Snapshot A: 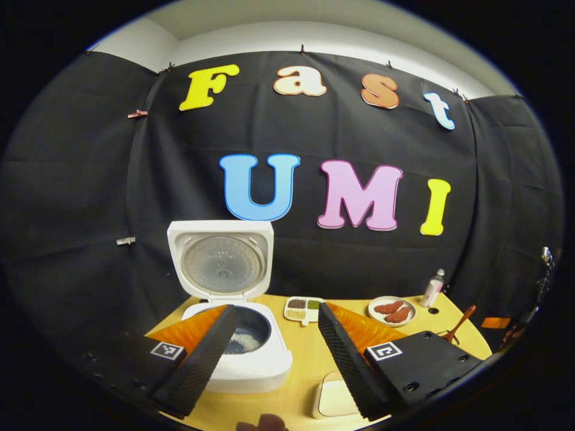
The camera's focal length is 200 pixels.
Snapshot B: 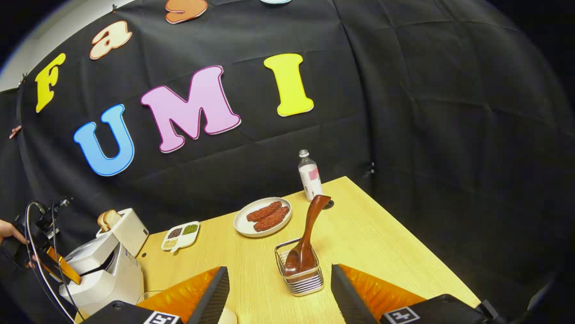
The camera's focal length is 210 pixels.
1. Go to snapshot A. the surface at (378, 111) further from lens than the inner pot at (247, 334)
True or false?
True
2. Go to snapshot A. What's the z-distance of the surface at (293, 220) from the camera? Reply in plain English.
About 0.754 m.
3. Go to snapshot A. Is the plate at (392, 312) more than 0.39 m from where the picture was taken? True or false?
True
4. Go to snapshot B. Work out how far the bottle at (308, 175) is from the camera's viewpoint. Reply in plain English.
About 0.640 m from the camera.
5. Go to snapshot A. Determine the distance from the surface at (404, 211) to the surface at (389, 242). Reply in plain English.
roughly 0.156 m
